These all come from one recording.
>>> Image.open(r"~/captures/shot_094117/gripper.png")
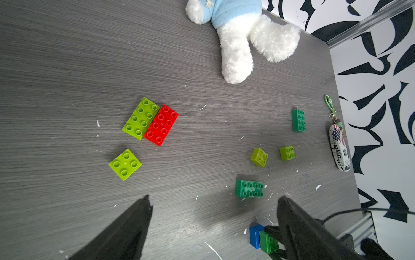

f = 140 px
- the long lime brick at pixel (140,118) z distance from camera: 9.6 in
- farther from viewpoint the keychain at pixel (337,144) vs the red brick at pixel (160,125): the keychain
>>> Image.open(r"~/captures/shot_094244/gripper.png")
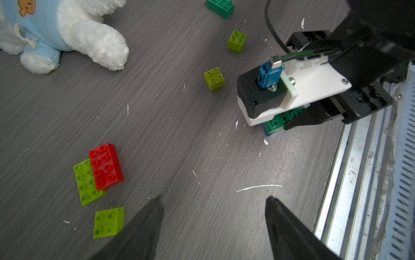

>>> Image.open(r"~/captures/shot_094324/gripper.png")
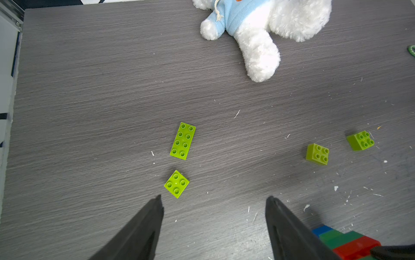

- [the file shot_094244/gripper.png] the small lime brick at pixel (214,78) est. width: 1.4 in
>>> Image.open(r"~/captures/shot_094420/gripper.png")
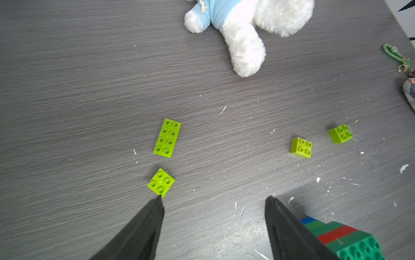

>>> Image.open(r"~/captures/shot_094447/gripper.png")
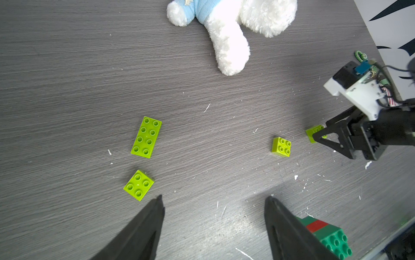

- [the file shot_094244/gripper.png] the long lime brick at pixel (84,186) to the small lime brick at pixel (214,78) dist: 10.7 in
